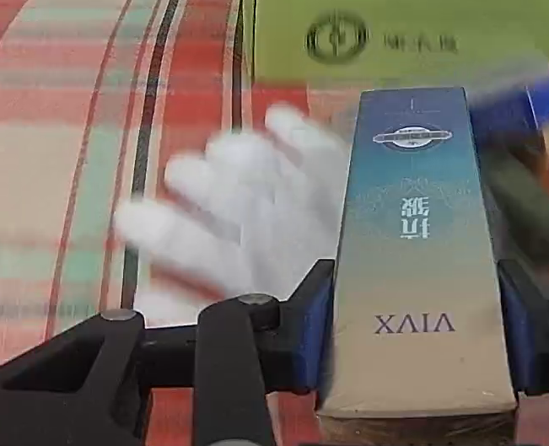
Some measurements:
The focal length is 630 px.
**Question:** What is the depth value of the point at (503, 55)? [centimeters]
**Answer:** 35.2 centimeters

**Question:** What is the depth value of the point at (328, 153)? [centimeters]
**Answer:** 26.8 centimeters

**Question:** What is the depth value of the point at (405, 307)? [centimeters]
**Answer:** 12.3 centimeters

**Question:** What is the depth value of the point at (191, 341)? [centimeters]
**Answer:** 10.1 centimeters

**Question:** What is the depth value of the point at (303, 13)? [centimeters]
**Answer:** 32.4 centimeters

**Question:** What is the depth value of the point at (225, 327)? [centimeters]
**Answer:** 9.9 centimeters

